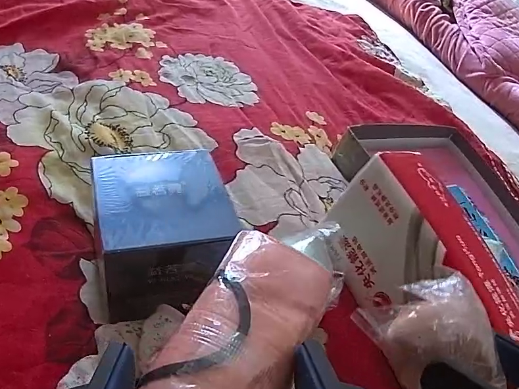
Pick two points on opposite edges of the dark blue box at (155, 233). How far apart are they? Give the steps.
Real size ≈ 7.4 cm
Edge pixels: (97, 241), (240, 222)
Apparent size = √((240 − 97)² + (241 − 222)²) = 144 px
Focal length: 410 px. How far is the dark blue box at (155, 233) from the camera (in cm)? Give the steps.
Distance = focal length × real size / apparent size = 410 × 7.4 / 144 = 21.1 cm
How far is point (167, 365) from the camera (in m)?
0.108
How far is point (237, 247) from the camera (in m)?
0.142
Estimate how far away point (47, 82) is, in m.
0.341
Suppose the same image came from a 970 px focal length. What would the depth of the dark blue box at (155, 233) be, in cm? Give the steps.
Distance = focal length × real size / apparent size = 970 × 7.4 / 144 = 49.8 cm
